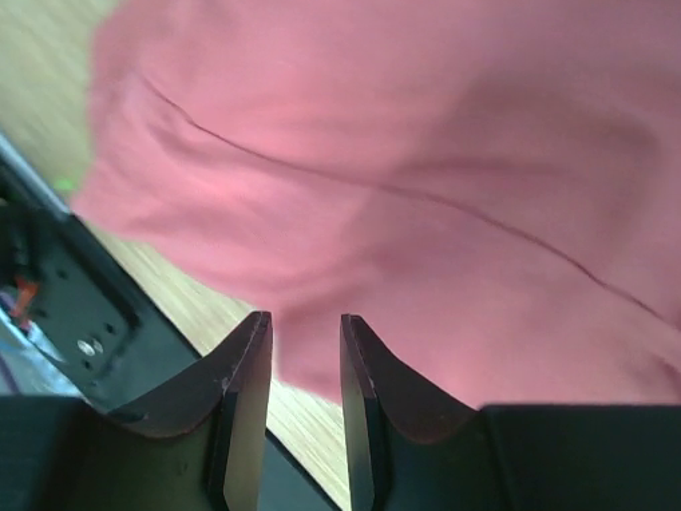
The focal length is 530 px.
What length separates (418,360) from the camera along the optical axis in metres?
0.206

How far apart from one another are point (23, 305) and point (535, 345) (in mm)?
283

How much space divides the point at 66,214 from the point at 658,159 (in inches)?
10.47

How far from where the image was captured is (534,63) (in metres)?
0.153

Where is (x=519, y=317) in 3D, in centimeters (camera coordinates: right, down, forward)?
(6.1, 2.1, 18.2)

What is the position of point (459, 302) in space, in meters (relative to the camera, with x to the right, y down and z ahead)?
(0.042, 0.017, 0.190)

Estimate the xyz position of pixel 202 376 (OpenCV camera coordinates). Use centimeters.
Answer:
(-2.5, 2.2, 9.3)

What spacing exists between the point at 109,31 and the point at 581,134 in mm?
190

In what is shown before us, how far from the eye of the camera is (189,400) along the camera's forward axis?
0.081m

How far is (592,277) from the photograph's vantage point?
0.167 meters

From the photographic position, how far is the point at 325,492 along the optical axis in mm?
257

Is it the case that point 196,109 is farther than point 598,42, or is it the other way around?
point 196,109

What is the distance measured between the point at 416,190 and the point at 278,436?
0.482 feet

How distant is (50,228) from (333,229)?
166mm

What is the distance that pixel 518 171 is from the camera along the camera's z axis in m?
0.166

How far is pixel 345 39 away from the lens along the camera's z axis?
17.5 cm

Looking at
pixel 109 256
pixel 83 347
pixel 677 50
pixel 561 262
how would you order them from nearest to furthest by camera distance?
pixel 677 50 → pixel 561 262 → pixel 109 256 → pixel 83 347

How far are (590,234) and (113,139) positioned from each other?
20.3 cm

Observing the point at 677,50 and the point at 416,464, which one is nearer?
the point at 416,464

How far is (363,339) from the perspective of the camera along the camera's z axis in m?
0.117

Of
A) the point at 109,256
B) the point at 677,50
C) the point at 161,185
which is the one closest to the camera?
the point at 677,50

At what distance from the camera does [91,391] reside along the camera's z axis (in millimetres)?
310

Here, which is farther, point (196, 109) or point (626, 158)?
point (196, 109)
